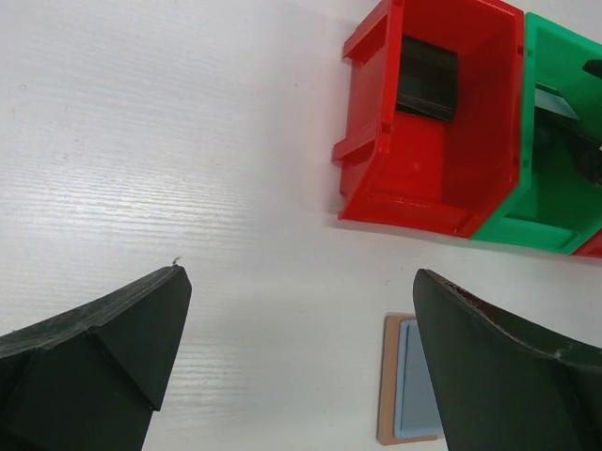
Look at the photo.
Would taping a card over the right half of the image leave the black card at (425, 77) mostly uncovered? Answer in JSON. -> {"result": "no"}
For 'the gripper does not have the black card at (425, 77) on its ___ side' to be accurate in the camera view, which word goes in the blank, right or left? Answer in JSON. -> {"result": "left"}
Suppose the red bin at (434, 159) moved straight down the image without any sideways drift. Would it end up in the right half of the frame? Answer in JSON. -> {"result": "yes"}
